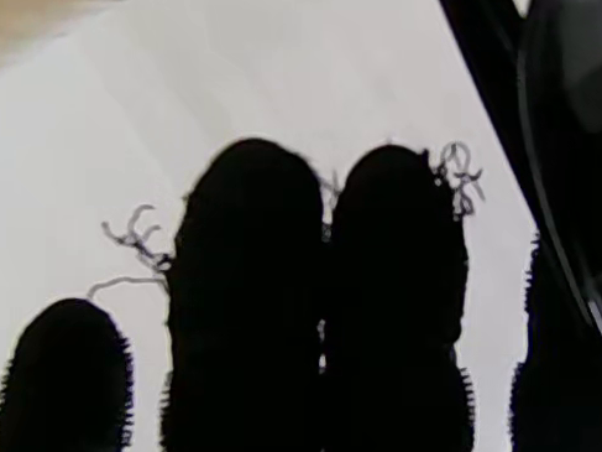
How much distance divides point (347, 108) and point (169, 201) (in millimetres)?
154

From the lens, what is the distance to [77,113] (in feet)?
1.446

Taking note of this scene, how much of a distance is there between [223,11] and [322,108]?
3.78 inches

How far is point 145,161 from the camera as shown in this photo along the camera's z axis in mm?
463

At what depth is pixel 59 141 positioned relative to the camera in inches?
17.21

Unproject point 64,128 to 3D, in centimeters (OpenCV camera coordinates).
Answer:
(-13.8, -5.8, 43.7)

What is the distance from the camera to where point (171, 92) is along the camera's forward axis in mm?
469

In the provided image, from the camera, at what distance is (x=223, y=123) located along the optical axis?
0.487 metres

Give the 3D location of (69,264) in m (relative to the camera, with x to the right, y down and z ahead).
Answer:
(-0.139, 0.024, 0.445)

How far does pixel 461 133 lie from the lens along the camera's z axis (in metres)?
0.570

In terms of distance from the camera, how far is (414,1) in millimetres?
552

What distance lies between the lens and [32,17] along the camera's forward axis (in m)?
0.410

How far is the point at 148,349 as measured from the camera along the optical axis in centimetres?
47.3

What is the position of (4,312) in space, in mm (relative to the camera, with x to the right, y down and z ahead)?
(-170, 52, 428)

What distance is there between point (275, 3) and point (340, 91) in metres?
0.078
